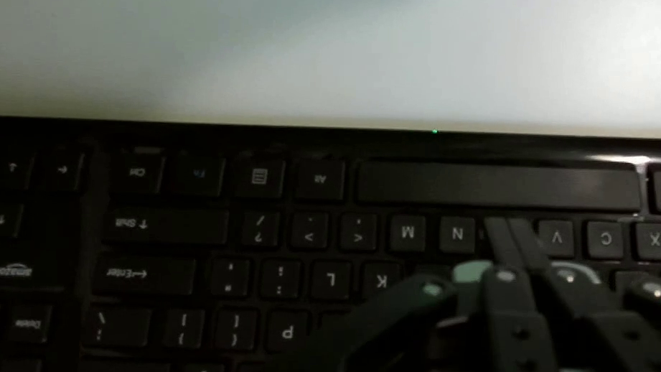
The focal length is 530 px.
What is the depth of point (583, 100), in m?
0.233
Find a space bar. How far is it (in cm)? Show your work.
Pixel: (499, 184)
Edges: (357, 181), (639, 190)
Span in the image = sqrt((639 - 357)^2 + (190 - 181)^2) = 282 px
True span ≈ 11.0 cm
Depth = focal length * true span / span in the image = 530 * 11.0 / 282 = 20.7 cm
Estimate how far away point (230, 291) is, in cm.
19.6
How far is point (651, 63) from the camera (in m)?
0.236
